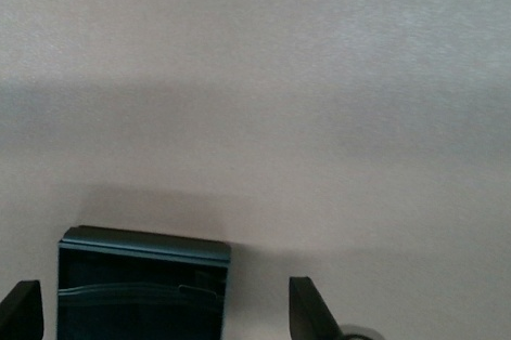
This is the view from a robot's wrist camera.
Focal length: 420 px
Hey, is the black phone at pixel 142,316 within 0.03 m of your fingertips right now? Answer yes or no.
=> yes
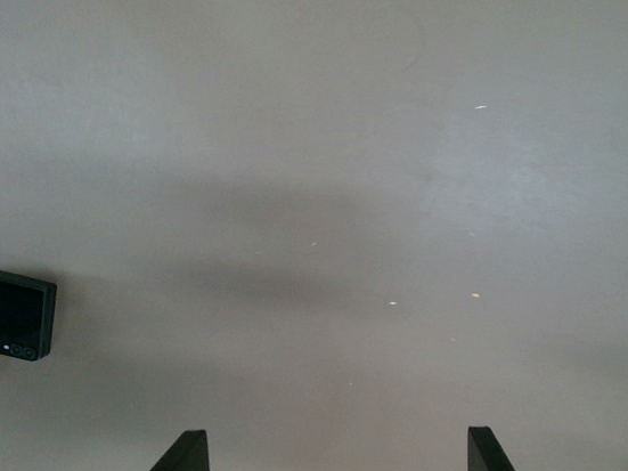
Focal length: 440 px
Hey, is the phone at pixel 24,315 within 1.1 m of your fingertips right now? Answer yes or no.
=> yes
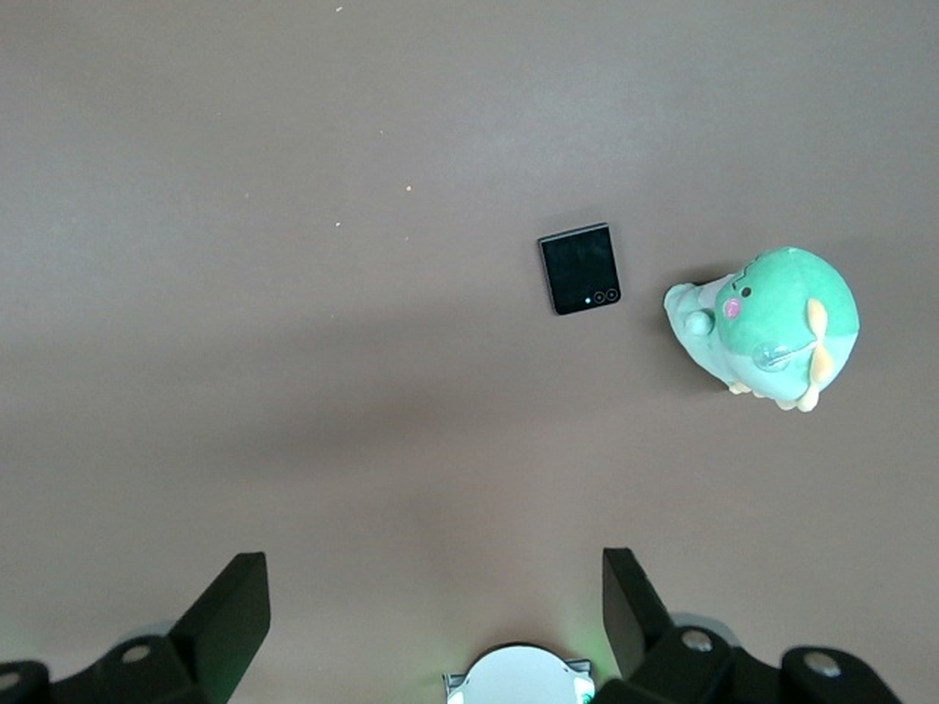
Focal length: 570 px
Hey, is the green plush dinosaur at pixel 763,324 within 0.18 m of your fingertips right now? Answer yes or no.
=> no
